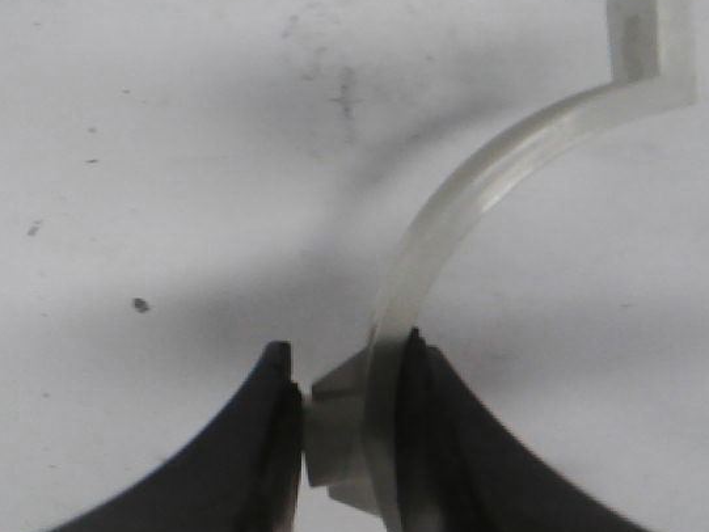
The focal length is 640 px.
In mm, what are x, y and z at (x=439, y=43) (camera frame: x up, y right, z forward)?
(64, 25, 184)

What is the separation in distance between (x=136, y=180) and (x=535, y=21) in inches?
4.88

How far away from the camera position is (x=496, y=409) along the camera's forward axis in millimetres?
204

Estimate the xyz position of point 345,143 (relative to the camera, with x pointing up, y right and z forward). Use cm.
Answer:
(3.6, -0.3, 18.7)

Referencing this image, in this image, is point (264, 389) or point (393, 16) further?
point (393, 16)

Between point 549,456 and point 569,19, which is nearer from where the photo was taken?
point 569,19

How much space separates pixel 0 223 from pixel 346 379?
4.65 inches

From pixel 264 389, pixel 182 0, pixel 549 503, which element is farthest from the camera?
pixel 182 0

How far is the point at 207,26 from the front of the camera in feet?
0.589

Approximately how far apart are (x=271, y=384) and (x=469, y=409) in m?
0.032

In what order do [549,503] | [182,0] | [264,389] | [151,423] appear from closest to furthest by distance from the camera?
[549,503]
[264,389]
[182,0]
[151,423]

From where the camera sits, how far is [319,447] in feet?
0.430

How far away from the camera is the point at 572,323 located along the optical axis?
20.1cm

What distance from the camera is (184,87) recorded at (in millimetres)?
182

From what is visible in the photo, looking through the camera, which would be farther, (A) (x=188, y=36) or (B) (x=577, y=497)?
(A) (x=188, y=36)

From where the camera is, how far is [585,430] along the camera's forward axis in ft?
0.678

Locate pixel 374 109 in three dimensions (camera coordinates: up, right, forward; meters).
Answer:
(0.046, 0.006, 0.186)

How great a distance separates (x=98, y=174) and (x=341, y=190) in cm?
7.0

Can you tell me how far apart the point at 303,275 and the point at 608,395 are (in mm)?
103

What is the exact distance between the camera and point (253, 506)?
0.070 meters

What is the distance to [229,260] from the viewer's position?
0.191m

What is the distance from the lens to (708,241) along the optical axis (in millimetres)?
199

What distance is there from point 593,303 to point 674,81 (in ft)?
0.301
